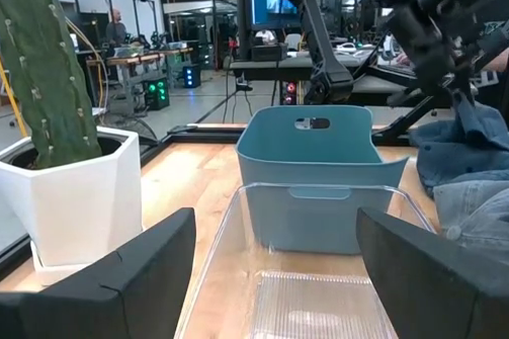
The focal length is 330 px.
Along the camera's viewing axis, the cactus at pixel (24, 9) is twenty-eight centimetres out.
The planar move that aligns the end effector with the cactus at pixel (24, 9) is twenty centimetres left and eight centimetres up.
